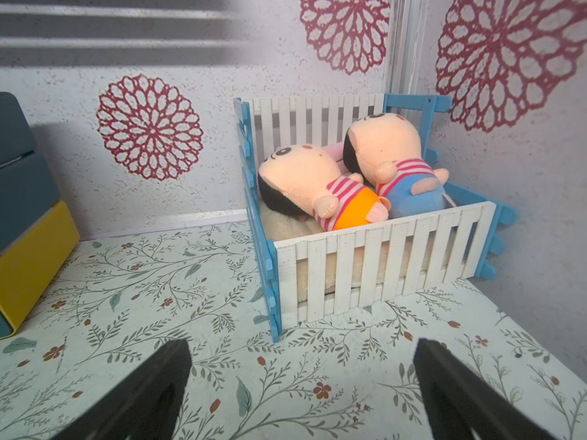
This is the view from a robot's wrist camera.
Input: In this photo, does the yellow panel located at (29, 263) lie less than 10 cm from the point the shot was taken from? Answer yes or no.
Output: No.
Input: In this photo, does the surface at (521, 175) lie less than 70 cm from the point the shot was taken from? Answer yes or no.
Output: Yes.
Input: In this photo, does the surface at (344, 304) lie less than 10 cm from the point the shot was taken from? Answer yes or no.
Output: No.
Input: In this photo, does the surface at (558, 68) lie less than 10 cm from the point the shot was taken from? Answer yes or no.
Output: No.
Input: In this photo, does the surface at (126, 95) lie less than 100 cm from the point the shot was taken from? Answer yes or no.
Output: Yes.
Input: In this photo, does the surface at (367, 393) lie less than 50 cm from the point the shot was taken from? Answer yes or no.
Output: Yes.
